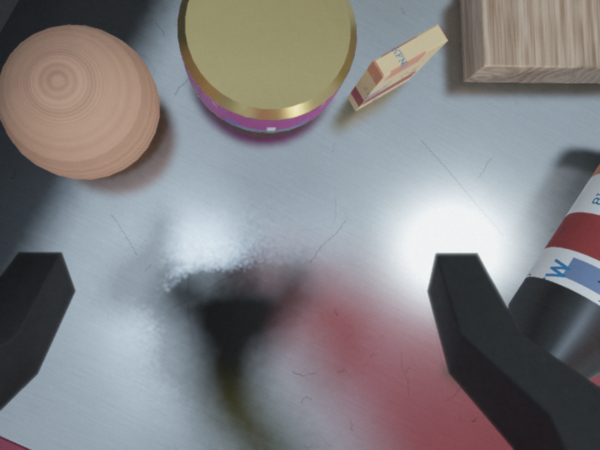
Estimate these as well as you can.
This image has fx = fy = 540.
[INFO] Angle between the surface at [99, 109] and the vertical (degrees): 56
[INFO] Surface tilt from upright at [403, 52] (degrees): 90
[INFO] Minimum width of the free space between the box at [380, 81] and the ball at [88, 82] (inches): 3.7
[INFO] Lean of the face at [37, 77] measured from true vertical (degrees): 80
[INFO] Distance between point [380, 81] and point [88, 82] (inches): 4.8
